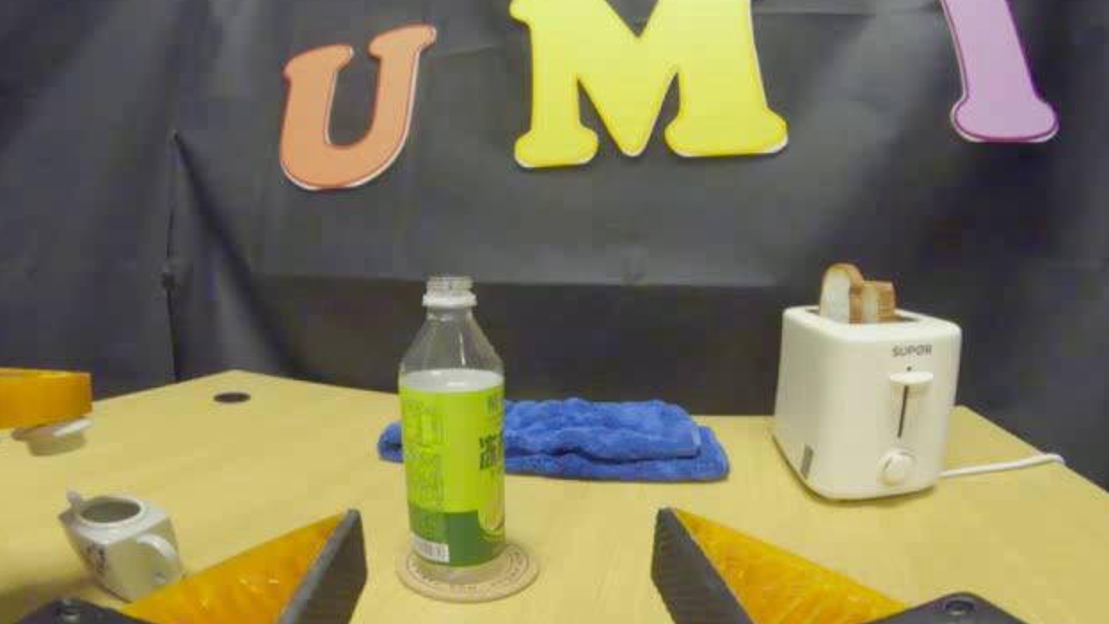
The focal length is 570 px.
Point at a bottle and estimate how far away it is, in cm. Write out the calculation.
Pixel: (446, 376)
Opposite edges: (402, 429), (502, 429)
Size in pixels = 502 - 402 = 100 px
Actual size ~ 5.5 cm
Depth = focal length * actual size / size in pixels = 570 * 5.5 / 100 = 31.4 cm
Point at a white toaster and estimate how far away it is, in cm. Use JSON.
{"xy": [866, 379], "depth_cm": 35.6}
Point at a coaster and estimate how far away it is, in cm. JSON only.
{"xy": [518, 571], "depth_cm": 32.1}
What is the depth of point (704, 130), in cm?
64.8
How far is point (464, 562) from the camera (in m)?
0.301
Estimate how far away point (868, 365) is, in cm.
35.6
